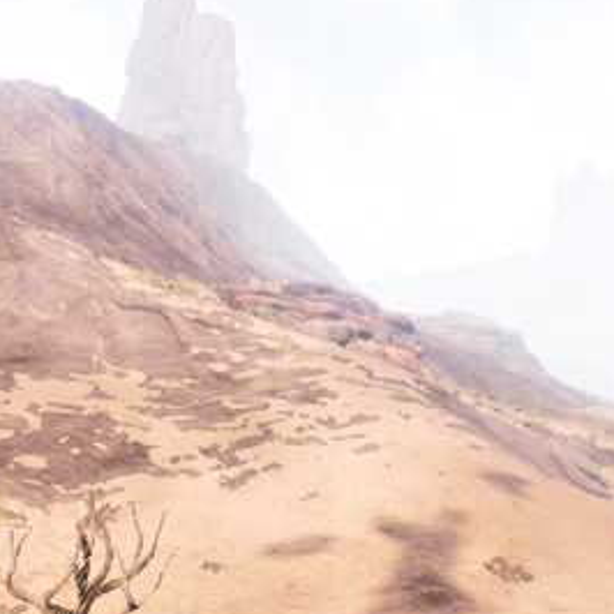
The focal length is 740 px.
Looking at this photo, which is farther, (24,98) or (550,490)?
(24,98)

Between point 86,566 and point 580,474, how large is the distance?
2884 centimetres

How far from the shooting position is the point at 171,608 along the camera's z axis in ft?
34.0

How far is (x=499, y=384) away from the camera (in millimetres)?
63512

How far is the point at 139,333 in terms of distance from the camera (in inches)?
905

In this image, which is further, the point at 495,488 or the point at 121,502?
the point at 495,488

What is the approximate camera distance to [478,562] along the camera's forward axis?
12.4 meters

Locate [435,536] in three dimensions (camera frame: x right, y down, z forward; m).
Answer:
(2.12, 3.79, 13.30)

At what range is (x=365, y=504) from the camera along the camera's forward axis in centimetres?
1452

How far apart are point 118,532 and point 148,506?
116 cm

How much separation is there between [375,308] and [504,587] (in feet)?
106

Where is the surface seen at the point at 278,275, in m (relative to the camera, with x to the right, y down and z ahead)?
(-2.81, -3.15, 67.99)

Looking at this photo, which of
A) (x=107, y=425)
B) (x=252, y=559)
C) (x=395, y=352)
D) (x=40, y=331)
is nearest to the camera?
(x=252, y=559)

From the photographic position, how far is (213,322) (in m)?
24.7

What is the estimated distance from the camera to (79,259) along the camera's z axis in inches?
1053

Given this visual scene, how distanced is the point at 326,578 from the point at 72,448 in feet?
23.8

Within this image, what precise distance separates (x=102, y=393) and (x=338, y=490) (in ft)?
23.6

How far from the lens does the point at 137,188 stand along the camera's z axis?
48.2m

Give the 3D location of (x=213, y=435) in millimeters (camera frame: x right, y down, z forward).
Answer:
(-2269, 2929, 18002)

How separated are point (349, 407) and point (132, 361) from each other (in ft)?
21.6

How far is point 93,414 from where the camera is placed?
58.3 feet

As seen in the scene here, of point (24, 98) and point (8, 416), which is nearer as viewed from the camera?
point (8, 416)

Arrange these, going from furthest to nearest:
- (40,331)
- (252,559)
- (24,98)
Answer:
(24,98) → (40,331) → (252,559)
